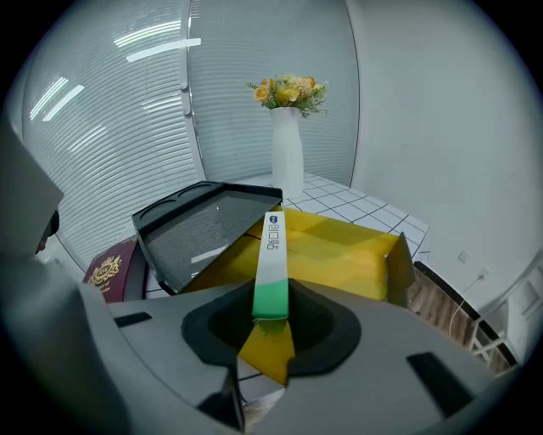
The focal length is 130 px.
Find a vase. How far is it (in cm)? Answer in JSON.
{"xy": [288, 152], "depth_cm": 30.9}
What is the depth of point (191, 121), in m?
0.388
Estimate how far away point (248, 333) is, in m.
0.077
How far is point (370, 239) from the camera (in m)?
0.164
